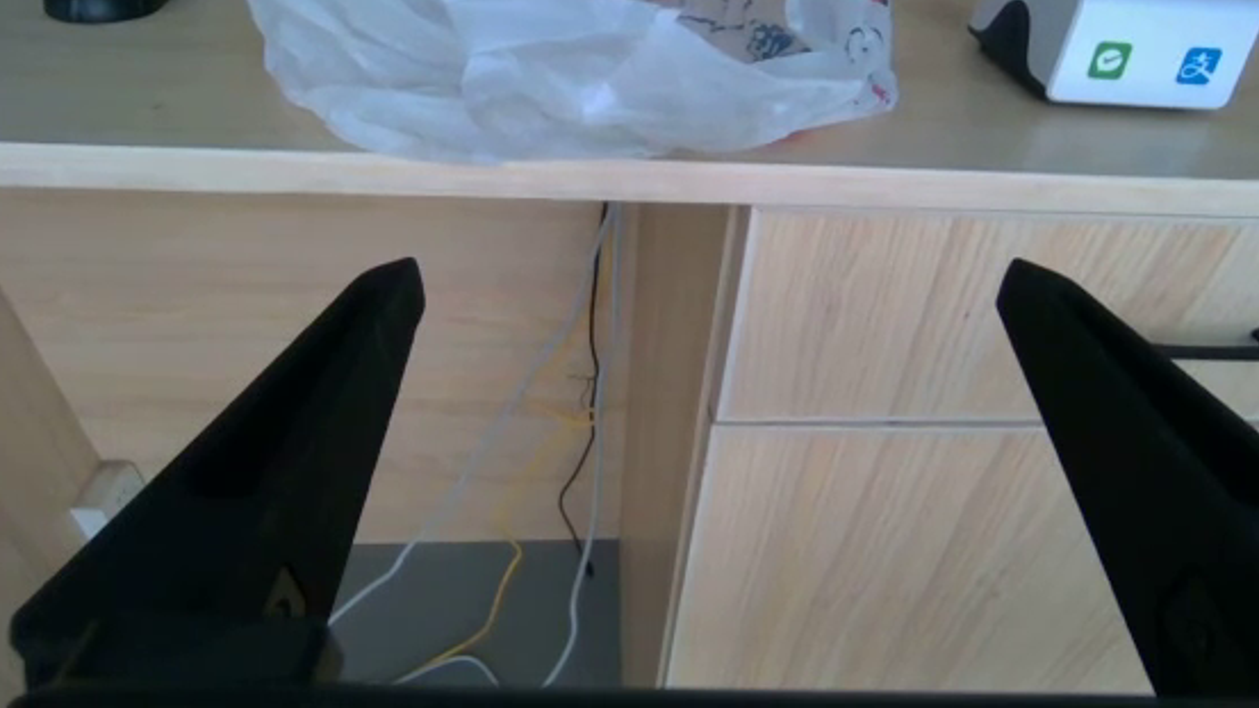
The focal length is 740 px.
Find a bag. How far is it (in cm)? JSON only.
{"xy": [467, 96], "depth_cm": 20.2}
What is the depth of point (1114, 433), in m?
0.10
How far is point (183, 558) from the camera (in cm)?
7.0
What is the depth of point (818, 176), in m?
0.29
